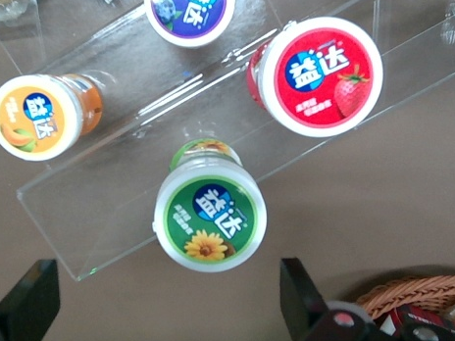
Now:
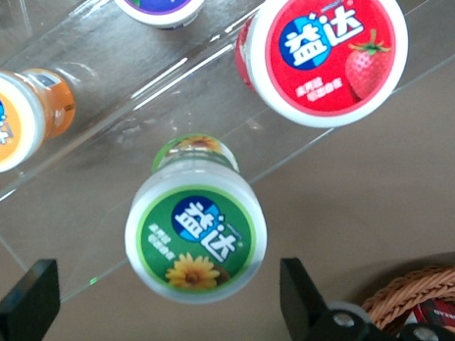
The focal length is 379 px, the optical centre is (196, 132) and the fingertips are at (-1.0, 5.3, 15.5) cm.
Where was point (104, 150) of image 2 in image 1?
[129, 148]
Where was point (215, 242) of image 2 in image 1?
[225, 222]
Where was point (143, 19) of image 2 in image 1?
[174, 41]
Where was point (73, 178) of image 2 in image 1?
[101, 170]
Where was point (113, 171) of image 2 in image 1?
[135, 167]
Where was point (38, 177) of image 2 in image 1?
[71, 167]
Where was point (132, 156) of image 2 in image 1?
[154, 154]
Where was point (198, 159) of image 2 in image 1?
[214, 157]
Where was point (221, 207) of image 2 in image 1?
[232, 194]
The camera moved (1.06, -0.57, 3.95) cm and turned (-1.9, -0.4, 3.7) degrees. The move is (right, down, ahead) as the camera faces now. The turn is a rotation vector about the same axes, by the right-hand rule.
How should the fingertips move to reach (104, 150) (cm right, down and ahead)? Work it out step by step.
In image 1: (129, 148)
Lens distortion: small
Without the rotation = (129, 148) rotated by (1.9, 0.4, -3.7) degrees = (133, 140)
Parallax in x = 133 - 104 = 29 px
Pixels from centre = 133 - 196 = -63 px
Depth = (focal length · move right - pixels from centre · move ahead) / parallax = (379 · 1.06 - (-63) · 3.95) / 29 = (401.74 - (-248.85)) / 29 = 650.59 / 29 = 22.4 cm
Right of the camera = (x - centre x) · depth / focal length = (104 - 196) · 22.4 / 379 = -5.4 cm
Down from the camera = (y - centre y) · depth / focal length = (150 - 132) · 22.4 / 379 = 1.1 cm
From the fingertips = (right, down, depth) - fingertips = (-5.4, 1.1, 22.4) - (-1.0, 5.3, 15.5) = (-4.4, -4.2, 6.9) cm
Between the fingers? no
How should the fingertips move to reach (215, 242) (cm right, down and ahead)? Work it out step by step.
In image 1: (225, 222)
Lens distortion: small
Without the rotation = (225, 222) rotated by (1.9, 0.4, -3.7) degrees = (233, 207)
Parallax in y = 207 - 242 = -35 px
Pixels from centre = 207 - 132 = 75 px
Depth = (focal length · move down - pixels from centre · move ahead) / parallax = (379 · (-0.57) - 75 · 3.95) / (-35) = (-216.03 - 296.25) / (-35) = -512.28 / (-35) = 14.6 cm
Right of the camera = (x - centre x) · depth / focal length = (215 - 196) · 14.6 / 379 = 0.7 cm
Down from the camera = (y - centre y) · depth / focal length = (242 - 132) · 14.6 / 379 = 4.2 cm
From the fingertips = (right, down, depth) - fingertips = (0.7, 4.2, 14.6) - (-1.0, 5.3, 15.5) = (1.7, -1.1, -0.9) cm
Between the fingers? maybe
